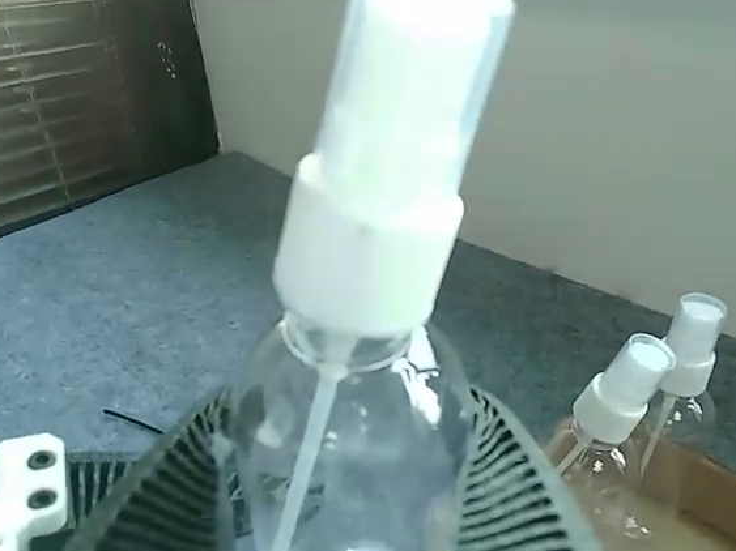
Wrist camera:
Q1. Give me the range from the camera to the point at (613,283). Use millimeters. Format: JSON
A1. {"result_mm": 468}

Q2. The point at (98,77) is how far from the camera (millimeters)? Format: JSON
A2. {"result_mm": 633}

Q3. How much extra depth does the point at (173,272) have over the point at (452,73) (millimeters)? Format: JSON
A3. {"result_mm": 463}

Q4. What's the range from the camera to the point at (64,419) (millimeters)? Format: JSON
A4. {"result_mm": 387}

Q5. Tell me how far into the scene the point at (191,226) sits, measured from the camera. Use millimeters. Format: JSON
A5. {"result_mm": 593}

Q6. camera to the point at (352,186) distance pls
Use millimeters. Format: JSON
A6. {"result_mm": 71}

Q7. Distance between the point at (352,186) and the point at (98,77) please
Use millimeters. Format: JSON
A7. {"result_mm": 661}

